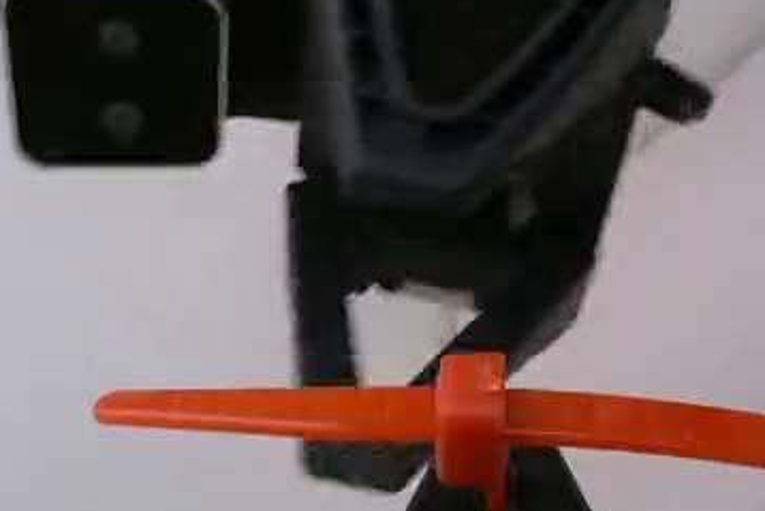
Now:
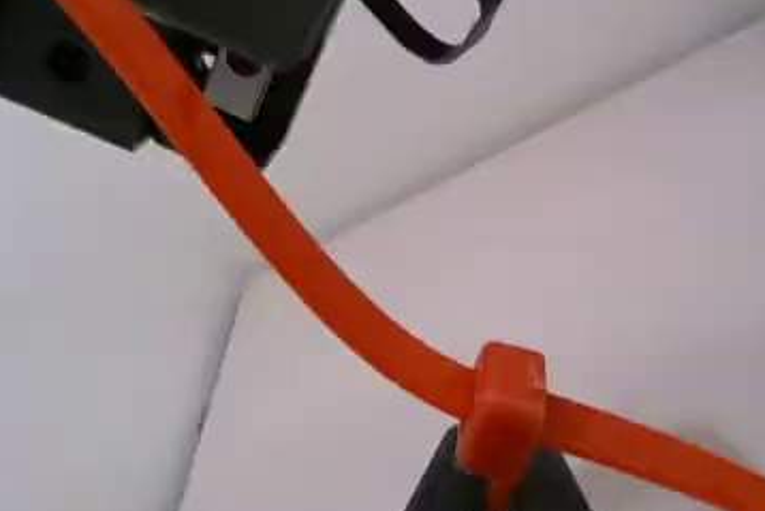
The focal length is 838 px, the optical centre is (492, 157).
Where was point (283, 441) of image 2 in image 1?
hidden
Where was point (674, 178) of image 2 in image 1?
out of view
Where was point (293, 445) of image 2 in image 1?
hidden
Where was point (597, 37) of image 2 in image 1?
[729, 2]
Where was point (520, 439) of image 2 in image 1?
on the gripper
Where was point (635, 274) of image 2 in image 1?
out of view
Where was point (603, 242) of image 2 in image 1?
out of view
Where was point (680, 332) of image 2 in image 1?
out of view
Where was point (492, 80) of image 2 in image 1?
hidden
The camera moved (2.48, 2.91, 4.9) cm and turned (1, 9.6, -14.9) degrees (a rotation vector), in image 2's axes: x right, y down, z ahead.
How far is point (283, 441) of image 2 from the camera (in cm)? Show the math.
Match in image 1: hidden, so can't triangulate
Estimated depth ~ 66.8 cm
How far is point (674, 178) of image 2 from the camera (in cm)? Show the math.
Match in image 1: out of view, so can't triangulate
Estimated depth ~ 72.8 cm
